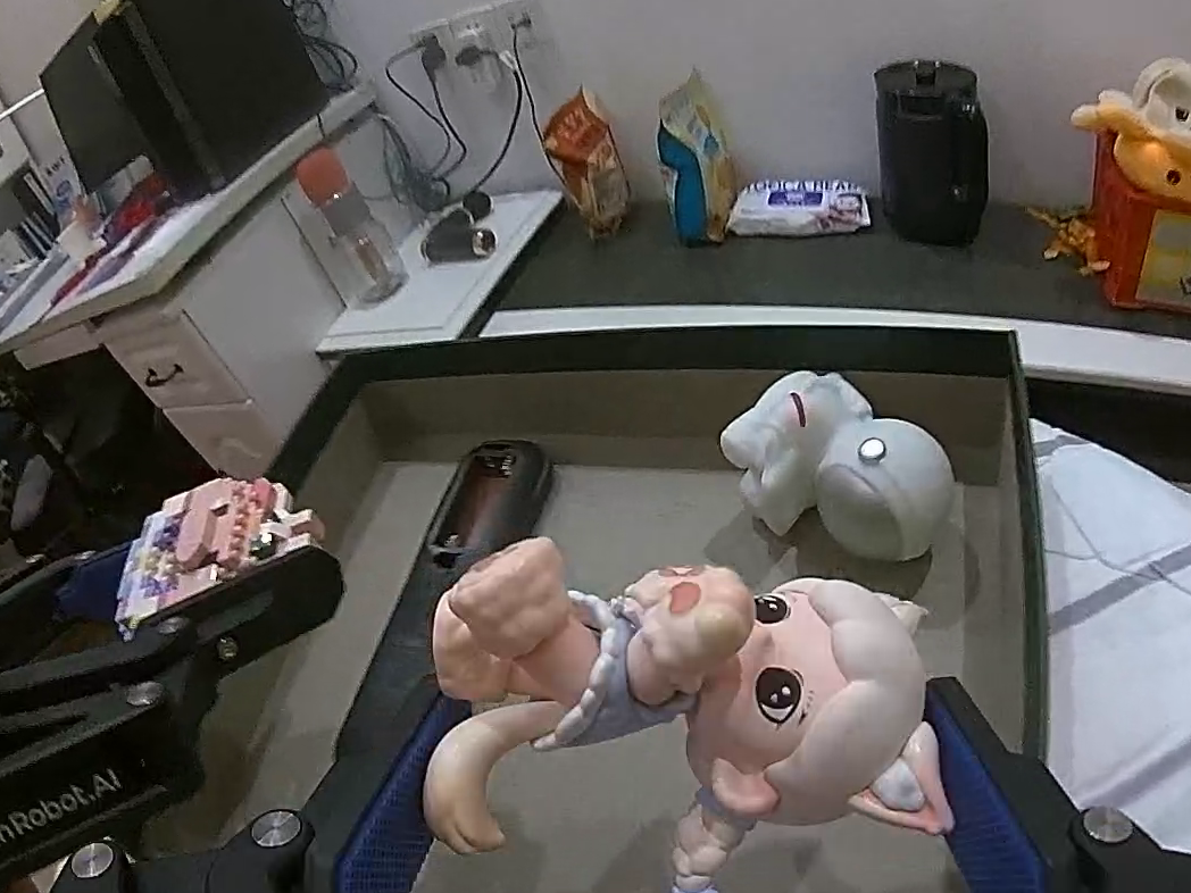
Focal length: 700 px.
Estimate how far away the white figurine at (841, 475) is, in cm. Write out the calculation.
Physical span ≈ 6.8 cm
Endpoints: (744, 414), (934, 534)
Span in pixels = √((934 - 744)² + (534 - 414)²) = 225 px
Depth = focal length · physical span / span in pixels = 700 · 6.8 / 225 = 21.2 cm
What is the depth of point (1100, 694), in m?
0.18
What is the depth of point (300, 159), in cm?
87.7
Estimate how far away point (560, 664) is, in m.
0.09
